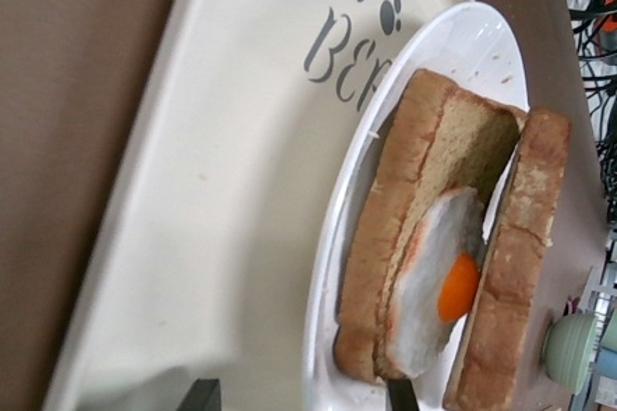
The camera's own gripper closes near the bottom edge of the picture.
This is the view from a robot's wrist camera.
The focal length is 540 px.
Move the jaws to point at the plate seen at (x=469, y=45): how far each way? Roughly is fine. Say it as you would aloud. Right seven centimetres; up thirteen centimetres
Does the direction the gripper faces take it within 3 centimetres of the bread seen at (x=482, y=376)? No
Would you say the egg seen at (x=436, y=285) is less than 19 centimetres from the gripper's fingertips? Yes
How far is the bread seen at (x=482, y=376) beyond where the jaws currently end, along the gripper axis? Roughly is fine. Say it as you would aloud. Three centimetres
Looking down the gripper's axis, how far ahead of the tips is the plate seen at (x=469, y=45)? Roughly is fine. Say it as you would aloud. Nine centimetres
